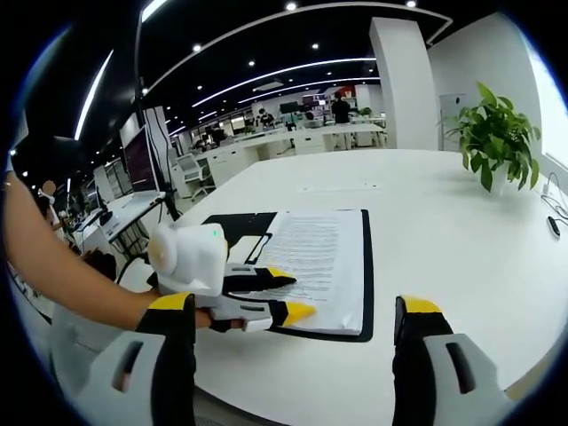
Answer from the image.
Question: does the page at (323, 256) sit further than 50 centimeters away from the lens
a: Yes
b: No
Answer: b: No

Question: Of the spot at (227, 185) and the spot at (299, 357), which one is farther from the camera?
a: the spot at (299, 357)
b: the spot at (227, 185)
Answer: b: the spot at (227, 185)

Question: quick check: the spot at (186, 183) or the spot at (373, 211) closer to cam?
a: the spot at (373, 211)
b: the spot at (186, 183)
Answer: a: the spot at (373, 211)

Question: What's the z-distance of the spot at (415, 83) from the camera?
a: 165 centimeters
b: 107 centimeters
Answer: a: 165 centimeters

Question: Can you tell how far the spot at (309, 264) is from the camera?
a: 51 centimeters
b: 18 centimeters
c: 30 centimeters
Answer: c: 30 centimeters

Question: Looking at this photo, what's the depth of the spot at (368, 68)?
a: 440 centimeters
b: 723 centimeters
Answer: a: 440 centimeters

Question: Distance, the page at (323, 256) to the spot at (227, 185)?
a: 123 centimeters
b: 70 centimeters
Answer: b: 70 centimeters

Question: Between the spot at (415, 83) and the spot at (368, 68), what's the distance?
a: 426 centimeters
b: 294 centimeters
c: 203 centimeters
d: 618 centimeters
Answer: a: 426 centimeters

